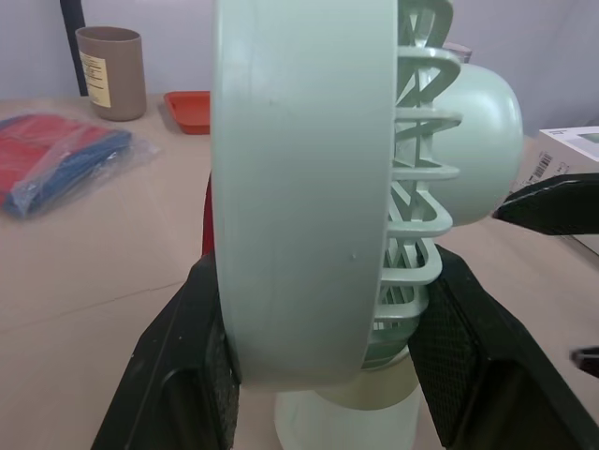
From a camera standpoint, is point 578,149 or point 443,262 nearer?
point 443,262

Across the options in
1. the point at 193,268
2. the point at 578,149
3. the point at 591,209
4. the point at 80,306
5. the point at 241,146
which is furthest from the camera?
the point at 578,149

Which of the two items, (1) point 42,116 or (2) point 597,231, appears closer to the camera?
(2) point 597,231

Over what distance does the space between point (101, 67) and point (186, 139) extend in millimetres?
121

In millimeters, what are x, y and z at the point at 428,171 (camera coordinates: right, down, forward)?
(24, -10, 68)

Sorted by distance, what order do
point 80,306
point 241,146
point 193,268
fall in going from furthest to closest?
point 80,306 → point 193,268 → point 241,146

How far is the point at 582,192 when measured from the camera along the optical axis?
0.495 ft

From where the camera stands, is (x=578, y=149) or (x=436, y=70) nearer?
(x=436, y=70)

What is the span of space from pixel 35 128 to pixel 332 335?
1.445 feet

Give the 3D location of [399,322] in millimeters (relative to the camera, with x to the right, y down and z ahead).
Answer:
(19, 19, 71)

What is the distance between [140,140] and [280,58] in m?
0.441

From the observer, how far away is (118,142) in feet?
1.276

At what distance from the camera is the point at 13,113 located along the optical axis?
1.502 feet

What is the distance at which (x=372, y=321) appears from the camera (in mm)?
62

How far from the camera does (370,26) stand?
56 millimetres

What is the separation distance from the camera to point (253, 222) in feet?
0.187

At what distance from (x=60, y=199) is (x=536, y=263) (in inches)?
18.20

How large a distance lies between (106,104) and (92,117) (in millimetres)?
44

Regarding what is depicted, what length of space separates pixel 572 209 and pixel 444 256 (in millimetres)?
120

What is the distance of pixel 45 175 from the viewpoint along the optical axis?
0.317 m

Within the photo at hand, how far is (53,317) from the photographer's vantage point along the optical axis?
0.244 meters

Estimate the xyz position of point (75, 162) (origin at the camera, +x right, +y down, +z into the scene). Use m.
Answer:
(-0.210, -0.058, 0.341)

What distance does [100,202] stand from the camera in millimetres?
349
